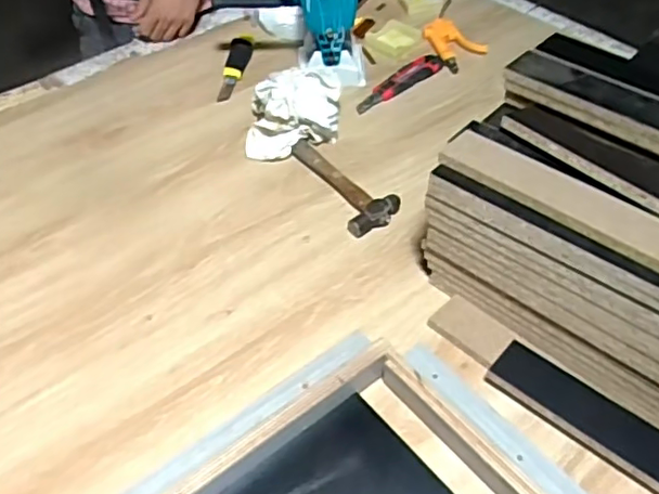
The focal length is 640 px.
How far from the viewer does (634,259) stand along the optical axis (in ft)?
1.785

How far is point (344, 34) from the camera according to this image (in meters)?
0.969

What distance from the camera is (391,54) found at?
109.1cm

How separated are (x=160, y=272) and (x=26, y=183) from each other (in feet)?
0.912

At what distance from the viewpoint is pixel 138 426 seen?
0.628 meters

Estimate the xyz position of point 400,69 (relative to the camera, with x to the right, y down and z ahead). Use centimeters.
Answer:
(11.4, -28.5, 102.2)

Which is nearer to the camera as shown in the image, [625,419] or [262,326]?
[625,419]

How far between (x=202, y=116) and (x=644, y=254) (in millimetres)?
671

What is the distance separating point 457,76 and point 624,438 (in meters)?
0.650

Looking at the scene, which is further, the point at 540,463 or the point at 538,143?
the point at 538,143

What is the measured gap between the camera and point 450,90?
1.007m

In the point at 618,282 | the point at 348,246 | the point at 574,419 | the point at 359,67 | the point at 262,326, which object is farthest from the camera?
the point at 359,67

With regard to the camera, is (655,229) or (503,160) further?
(503,160)

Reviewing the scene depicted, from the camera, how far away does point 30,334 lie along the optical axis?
0.705 meters

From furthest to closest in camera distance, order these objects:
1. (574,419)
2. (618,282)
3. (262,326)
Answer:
(262,326) → (574,419) → (618,282)

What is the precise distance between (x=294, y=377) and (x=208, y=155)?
40.1cm

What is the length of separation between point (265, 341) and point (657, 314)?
0.387m

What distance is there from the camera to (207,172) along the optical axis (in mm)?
891

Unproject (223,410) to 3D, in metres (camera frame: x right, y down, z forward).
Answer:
(-0.105, 0.163, 0.634)

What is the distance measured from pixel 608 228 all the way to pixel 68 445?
0.545m

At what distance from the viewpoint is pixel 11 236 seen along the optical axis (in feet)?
2.680

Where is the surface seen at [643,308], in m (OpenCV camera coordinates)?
(0.269, 0.053, 0.546)

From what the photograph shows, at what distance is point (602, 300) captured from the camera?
57.1cm
